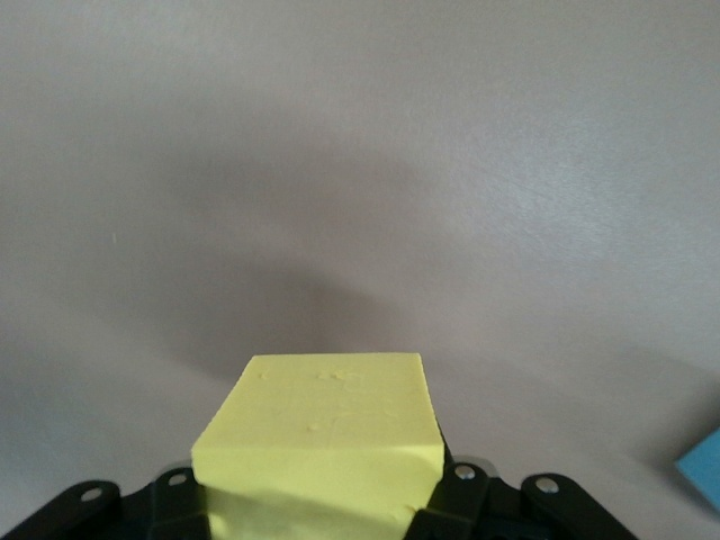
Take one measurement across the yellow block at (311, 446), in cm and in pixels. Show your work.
Real size ≈ 6.0 cm
Edges: (194, 446), (442, 446)
Size in the image = 442 - 194 = 248 px
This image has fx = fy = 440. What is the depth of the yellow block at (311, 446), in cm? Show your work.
Distance from the camera = focal length × real size / size in the image = 440 × 6.0 / 248 = 10.6 cm
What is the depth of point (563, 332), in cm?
23.1
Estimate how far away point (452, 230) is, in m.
0.225
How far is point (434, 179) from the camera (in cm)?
22.0
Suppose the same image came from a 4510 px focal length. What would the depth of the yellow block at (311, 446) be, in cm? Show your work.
Distance from the camera = focal length × real size / size in the image = 4510 × 6.0 / 248 = 109.1 cm
